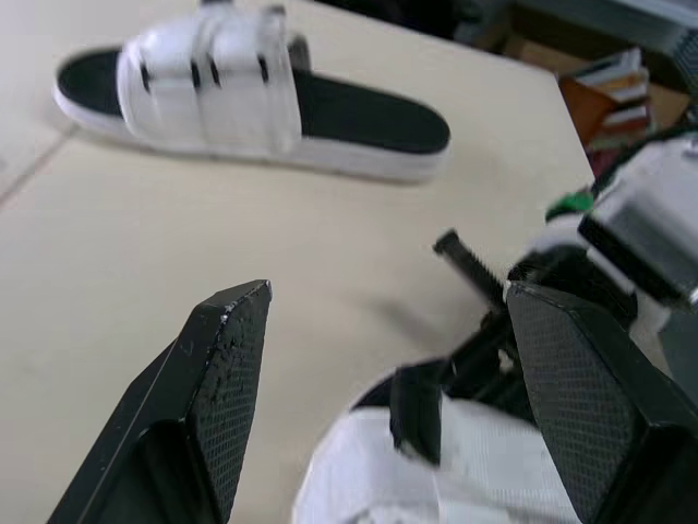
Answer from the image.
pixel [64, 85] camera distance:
26 cm
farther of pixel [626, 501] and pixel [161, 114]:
pixel [161, 114]
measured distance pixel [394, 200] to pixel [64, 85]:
22 cm
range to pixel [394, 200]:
29 cm
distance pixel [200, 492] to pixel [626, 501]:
6 cm
